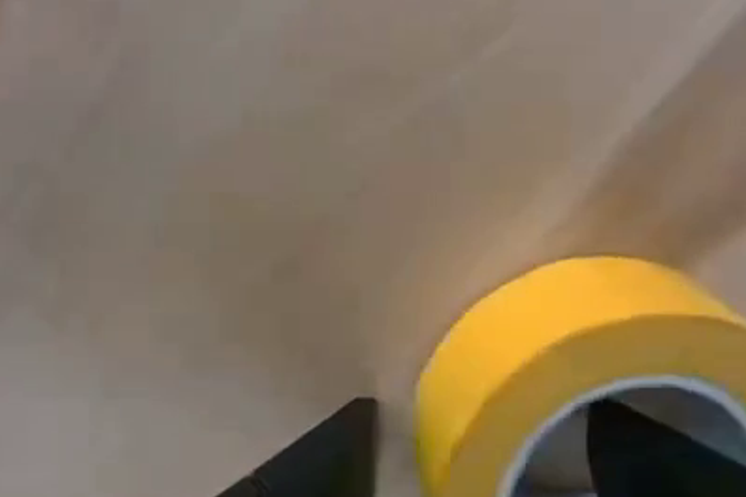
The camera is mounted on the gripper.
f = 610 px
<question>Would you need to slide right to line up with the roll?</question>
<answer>yes</answer>
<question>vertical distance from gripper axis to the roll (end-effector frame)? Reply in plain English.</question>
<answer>In the wrist view, the vertical jog that puts the tool tip in line with the roll is 2.6 cm up.</answer>
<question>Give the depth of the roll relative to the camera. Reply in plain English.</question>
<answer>The roll has a depth from the camera of 8.4 cm.</answer>
